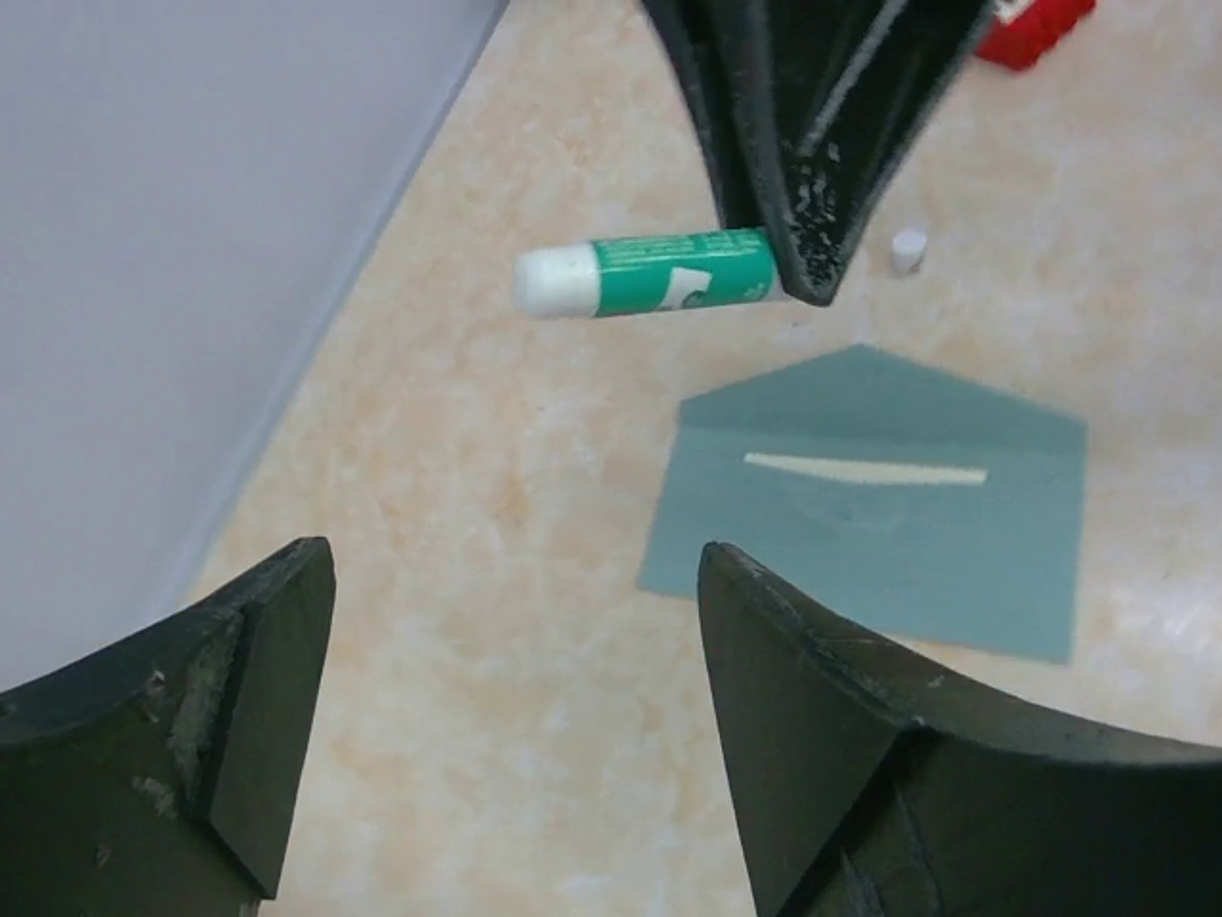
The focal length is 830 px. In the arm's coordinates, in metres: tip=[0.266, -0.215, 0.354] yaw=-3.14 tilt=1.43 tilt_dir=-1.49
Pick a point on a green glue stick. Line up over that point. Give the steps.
Green glue stick: pixel (606, 277)
Spot straight below the gripper: (833, 813)
Gap right in the image ≈ 0.016 m (as if seen from straight overhead; perspective puts the point's pixel left of the landing spot)
Gap up in the image ≈ 0.079 m
Image right, in the arm's axes = (cos(yaw), sin(yaw)) = (cos(-3.14), sin(-3.14)) = (-1.000, -0.002)
Image up, in the arm's axes = (-sin(yaw), cos(yaw)) = (0.002, -1.000)
Move = gap right × image right + gap up × image up = 0.016 × (-1.000, -0.002) + 0.079 × (0.002, -1.000) = (-0.016, -0.079) m
New position = tip + move = (0.266, -0.215) + (-0.016, -0.079) = (0.250, -0.294) m
Length of the move = √((-0.016)² + (-0.079)²) = 0.081 m
Lined up before moving (within 0.02 m)? 0.081 ≥ 0.02, so no
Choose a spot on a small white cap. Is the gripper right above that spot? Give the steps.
Small white cap: pixel (554, 272)
Spot straight below the gripper: (833, 813)
Gap right in the image ≈ 0.005 m (as if seen from straight overhead; perspective puts the point's pixel left of the landing spot)
Gap up in the image ≈ 0.079 m
Image right, in the arm's axes = (cos(yaw), sin(yaw)) = (cos(-3.14), sin(-3.14)) = (-1.000, -0.002)
Image up, in the arm's axes = (-sin(yaw), cos(yaw)) = (0.002, -1.000)
Move = gap right × image right + gap up × image up = 0.005 × (-1.000, -0.002) + 0.079 × (0.002, -1.000) = (-0.005, -0.079) m
New position = tip + move = (0.266, -0.215) + (-0.005, -0.079) = (0.261, -0.294) m
Length of the move = √((-0.005)² + (-0.079)²) = 0.079 m
Lined up (within 0.02 m)? 0.079 ≥ 0.02, so no
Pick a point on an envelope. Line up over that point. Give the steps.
Envelope: pixel (886, 476)
Spot straight below the gripper: (833, 813)
Gap right in the image ≈ 0.062 m
Gap up in the image ≈ 0.172 m
Image right, in the arm's axes = (cos(yaw), sin(yaw)) = (cos(-3.14), sin(-3.14)) = (-1.000, -0.002)
Image up, in the arm's axes = (-sin(yaw), cos(yaw)) = (0.002, -1.000)
Move = gap right × image right + gap up × image up = 0.062 × (-1.000, -0.002) + 0.172 × (0.002, -1.000) = (-0.062, -0.172) m
New position = tip + move = (0.266, -0.215) + (-0.062, -0.172) = (0.204, -0.387) m
Length of the move = √((-0.062)² + (-0.172)²) = 0.183 m
Lined up before moving (within 0.02 m)? 0.183 ≥ 0.02, so no
